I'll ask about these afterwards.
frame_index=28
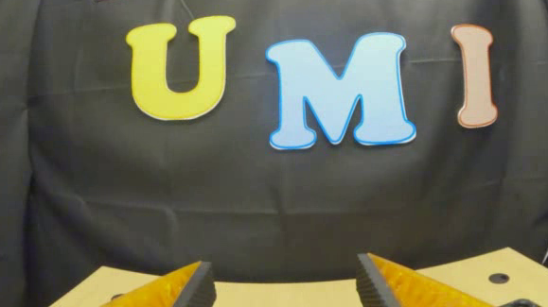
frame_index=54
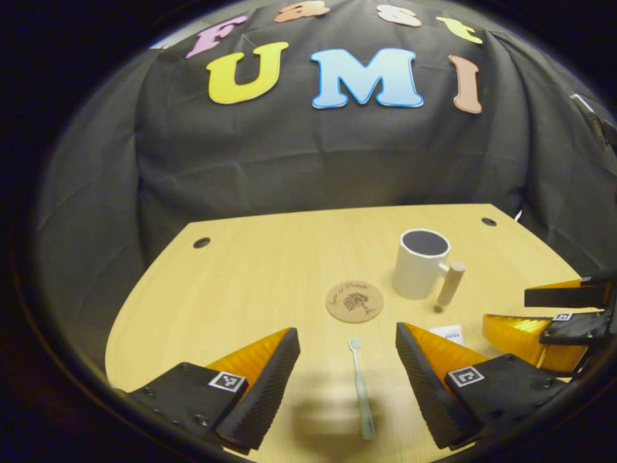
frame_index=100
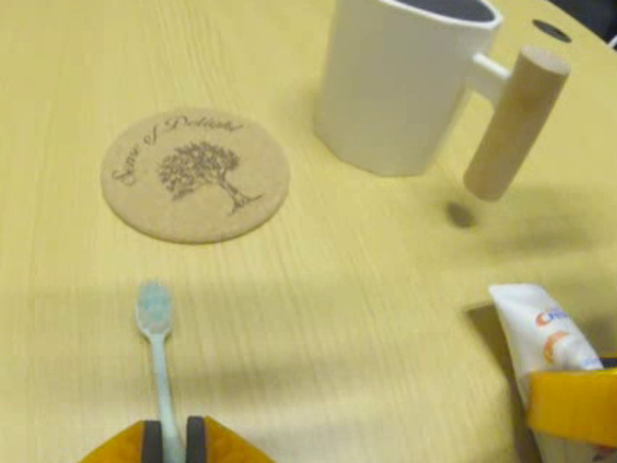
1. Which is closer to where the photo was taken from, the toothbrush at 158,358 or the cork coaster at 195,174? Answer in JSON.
{"result": "toothbrush"}
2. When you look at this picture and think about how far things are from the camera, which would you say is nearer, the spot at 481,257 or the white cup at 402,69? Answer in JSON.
{"result": "white cup at 402,69"}
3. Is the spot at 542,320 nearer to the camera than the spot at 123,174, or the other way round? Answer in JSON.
{"result": "spot at 542,320"}
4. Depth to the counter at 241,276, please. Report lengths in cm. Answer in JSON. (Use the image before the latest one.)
{"result_cm": 40.0}
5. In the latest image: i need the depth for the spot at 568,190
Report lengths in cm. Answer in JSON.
{"result_cm": 29.4}
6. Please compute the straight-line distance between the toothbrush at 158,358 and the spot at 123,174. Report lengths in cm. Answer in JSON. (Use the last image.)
{"result_cm": 11.4}
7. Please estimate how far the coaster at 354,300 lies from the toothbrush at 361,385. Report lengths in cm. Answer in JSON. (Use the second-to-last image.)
{"result_cm": 16.1}
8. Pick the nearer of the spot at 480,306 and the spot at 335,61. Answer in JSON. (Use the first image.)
{"result": "spot at 480,306"}
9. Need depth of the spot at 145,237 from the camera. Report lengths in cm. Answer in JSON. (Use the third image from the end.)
{"result_cm": 77.1}
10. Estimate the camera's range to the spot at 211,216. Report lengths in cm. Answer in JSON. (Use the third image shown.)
{"result_cm": 21.7}
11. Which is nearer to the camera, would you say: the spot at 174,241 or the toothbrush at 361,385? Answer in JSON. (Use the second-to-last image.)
{"result": "toothbrush at 361,385"}
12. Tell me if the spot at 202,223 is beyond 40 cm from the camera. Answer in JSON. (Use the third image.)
{"result": false}
